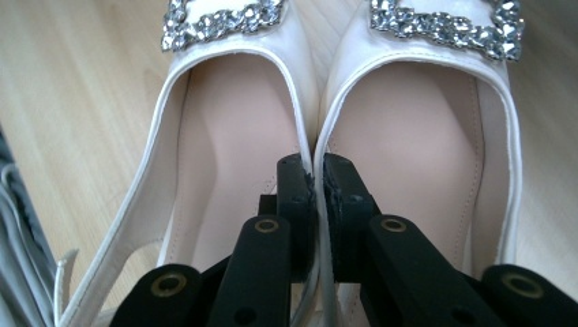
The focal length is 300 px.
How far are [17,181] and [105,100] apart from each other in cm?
9.9

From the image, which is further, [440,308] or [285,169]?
[285,169]

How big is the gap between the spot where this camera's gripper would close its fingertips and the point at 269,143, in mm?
23

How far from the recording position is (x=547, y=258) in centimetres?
14.8

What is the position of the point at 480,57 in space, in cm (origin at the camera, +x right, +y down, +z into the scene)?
(5.6, -3.1, 8.6)

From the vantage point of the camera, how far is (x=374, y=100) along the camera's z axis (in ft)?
0.38

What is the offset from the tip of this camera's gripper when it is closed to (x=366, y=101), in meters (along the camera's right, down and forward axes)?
(0.022, -0.031, 0.005)

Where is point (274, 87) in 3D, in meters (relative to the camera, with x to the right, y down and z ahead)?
(-0.005, -0.030, 0.118)

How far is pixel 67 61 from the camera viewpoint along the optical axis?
8.59 inches

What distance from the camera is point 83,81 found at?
0.702 ft

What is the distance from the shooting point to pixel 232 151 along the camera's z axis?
0.12 metres

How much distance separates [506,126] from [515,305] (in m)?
0.06

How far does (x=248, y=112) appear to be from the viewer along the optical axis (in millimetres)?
123

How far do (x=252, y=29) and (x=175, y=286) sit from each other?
7.5 centimetres

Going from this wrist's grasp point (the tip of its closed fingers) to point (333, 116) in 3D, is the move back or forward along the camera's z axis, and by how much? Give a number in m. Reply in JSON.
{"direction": "back", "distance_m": 0.022}

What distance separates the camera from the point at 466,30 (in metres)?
0.09

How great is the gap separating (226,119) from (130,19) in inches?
5.70

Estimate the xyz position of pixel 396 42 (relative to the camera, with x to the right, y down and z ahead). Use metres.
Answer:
(0.032, -0.036, 0.089)

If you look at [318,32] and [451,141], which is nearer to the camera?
[451,141]

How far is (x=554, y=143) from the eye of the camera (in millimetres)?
150

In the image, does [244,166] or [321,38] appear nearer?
[244,166]

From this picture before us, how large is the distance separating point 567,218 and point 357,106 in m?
0.13

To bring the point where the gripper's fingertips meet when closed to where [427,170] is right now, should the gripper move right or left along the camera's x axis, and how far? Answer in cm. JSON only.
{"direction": "right", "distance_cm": 4.0}

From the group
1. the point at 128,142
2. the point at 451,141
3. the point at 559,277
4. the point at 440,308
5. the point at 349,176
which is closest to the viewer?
the point at 440,308

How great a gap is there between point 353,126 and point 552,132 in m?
0.11

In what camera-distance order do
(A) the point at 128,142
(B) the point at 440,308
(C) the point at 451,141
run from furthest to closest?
(A) the point at 128,142 → (C) the point at 451,141 → (B) the point at 440,308

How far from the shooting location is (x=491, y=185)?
95mm
